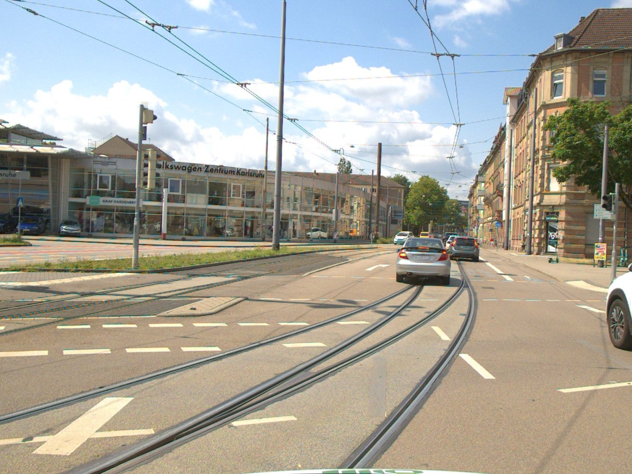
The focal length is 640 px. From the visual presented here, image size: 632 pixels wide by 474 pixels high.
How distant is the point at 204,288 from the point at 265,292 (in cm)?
161

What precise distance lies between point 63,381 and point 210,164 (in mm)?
59971

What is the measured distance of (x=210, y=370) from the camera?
6692 millimetres

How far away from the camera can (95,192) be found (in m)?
66.3

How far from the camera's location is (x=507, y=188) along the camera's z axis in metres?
70.9

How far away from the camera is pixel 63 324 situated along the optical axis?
374 inches

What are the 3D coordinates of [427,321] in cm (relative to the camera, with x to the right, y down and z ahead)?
(192, 139, 1089)

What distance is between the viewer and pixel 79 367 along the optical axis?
6.86 meters

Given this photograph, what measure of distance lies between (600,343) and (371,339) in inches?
130

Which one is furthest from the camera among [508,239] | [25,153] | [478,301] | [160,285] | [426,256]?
[508,239]

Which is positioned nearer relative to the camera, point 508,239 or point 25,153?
point 25,153

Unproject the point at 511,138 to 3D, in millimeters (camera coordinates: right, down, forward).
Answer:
(23259, -11128, 75093)

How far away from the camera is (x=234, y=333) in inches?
361

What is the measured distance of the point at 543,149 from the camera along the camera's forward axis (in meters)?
50.8

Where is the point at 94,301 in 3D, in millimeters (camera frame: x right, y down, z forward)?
(-4181, 1154, 12221)

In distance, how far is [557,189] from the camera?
49.1 metres

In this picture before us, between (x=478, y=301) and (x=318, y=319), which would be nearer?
(x=318, y=319)

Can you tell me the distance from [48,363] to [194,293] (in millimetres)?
6734

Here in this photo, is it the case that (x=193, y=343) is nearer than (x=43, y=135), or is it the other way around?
(x=193, y=343)

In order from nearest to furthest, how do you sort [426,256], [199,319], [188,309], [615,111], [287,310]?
1. [199,319]
2. [188,309]
3. [287,310]
4. [426,256]
5. [615,111]

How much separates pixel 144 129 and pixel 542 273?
16540mm

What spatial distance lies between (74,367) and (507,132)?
74.1 meters

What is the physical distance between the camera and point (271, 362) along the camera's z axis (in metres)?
7.20
